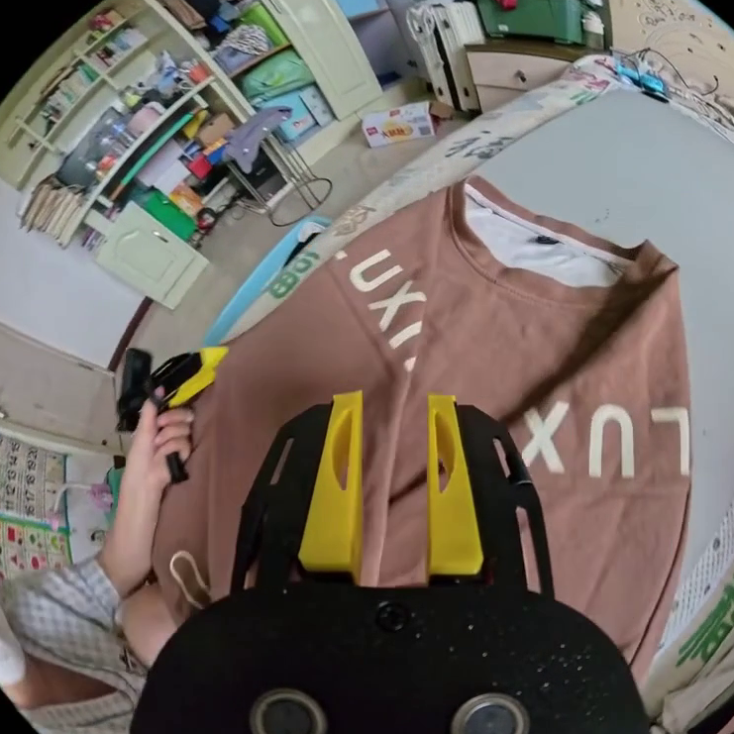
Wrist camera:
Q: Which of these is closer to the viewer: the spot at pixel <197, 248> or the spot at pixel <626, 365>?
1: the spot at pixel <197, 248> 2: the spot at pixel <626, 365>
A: 2: the spot at pixel <626, 365>
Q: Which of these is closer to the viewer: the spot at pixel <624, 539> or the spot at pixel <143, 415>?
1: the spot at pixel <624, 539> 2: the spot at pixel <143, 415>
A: 1: the spot at pixel <624, 539>
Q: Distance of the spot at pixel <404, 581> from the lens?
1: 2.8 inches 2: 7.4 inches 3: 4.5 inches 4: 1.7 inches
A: 2: 7.4 inches
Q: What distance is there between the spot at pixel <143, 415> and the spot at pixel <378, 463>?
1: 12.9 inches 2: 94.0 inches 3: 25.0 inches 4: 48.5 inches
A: 1: 12.9 inches
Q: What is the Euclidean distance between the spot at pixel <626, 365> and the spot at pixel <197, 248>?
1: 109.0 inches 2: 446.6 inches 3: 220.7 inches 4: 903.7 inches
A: 1: 109.0 inches
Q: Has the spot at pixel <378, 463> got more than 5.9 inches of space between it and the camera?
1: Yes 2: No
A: 1: Yes
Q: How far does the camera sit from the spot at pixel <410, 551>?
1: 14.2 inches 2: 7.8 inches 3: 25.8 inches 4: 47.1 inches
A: 2: 7.8 inches
